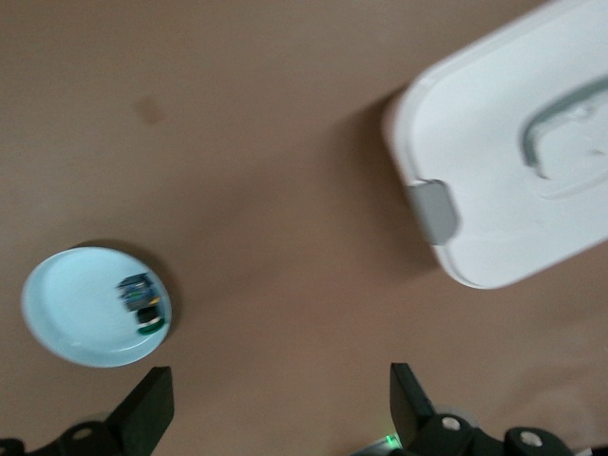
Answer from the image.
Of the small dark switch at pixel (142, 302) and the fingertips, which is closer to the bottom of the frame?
the fingertips
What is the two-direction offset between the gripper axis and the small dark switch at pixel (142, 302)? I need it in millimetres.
left: 208 mm; down: 58 mm
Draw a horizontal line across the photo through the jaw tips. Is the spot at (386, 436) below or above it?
below
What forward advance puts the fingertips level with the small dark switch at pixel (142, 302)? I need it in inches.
12.4 in
